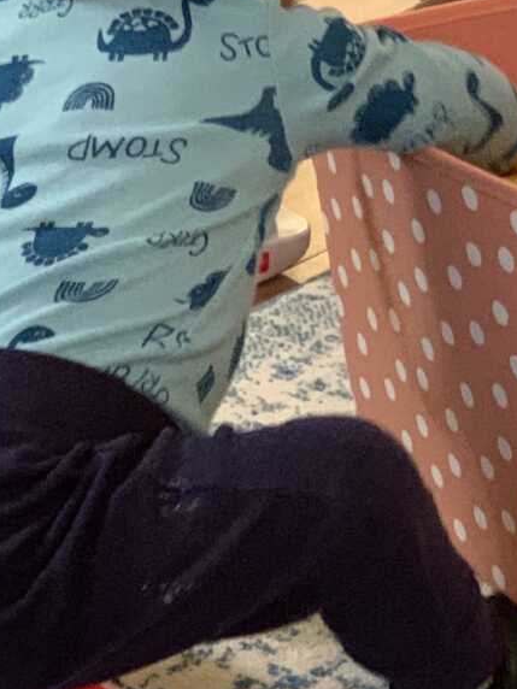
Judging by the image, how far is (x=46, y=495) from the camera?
921mm

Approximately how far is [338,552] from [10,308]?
0.19m

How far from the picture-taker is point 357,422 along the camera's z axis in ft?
3.13

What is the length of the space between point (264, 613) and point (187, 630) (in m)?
0.04

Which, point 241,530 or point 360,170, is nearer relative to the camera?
point 241,530

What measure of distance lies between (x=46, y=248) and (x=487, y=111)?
9.9 inches

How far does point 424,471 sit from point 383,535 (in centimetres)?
27

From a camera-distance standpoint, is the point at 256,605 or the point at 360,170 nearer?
the point at 256,605

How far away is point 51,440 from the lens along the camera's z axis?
93cm

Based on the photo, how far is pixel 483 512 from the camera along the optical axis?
1159 millimetres

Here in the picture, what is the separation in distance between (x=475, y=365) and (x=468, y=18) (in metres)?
0.22

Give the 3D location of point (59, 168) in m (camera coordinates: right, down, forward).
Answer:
(-0.09, -0.08, 0.95)

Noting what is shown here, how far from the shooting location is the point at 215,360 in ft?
3.29

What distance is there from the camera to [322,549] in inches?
37.0

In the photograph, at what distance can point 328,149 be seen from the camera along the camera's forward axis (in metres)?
1.05

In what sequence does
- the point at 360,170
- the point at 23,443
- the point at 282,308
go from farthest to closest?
the point at 282,308 > the point at 360,170 > the point at 23,443

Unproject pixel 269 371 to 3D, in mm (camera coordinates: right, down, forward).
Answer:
(7, 18, 1395)

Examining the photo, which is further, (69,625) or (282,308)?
(282,308)

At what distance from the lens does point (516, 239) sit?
1.01 meters

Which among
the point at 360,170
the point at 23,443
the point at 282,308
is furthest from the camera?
the point at 282,308

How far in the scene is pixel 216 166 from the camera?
0.96m

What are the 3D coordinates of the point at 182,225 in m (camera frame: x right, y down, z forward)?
(-0.04, -0.06, 0.96)

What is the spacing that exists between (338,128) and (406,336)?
0.20m
